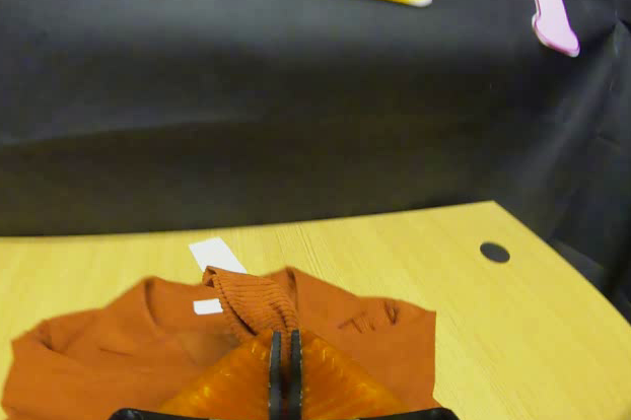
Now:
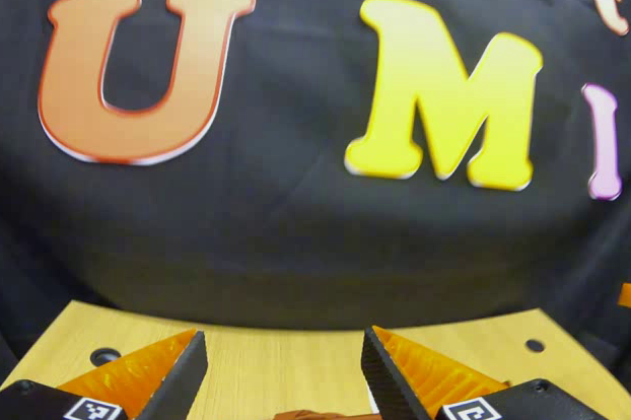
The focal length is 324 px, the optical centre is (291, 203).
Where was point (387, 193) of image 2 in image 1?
[183, 8]
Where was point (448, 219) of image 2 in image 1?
[291, 32]
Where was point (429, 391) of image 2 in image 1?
on the gripper
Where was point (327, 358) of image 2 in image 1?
[167, 264]
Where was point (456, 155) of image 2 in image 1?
out of view
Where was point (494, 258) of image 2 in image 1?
[401, 111]
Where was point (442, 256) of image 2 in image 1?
[303, 99]
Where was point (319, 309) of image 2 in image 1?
[139, 198]
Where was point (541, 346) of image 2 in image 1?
[503, 253]
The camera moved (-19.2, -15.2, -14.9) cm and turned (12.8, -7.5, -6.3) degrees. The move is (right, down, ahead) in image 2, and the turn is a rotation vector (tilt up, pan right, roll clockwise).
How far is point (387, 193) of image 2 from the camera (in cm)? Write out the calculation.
Match in image 1: (183, 8)
Lens distortion: too large to triangulate
Depth by eye: about 45.7 cm
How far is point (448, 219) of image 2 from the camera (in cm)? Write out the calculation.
Match in image 1: (291, 32)
Lens distortion: too large to triangulate
Depth by eye: about 48.3 cm
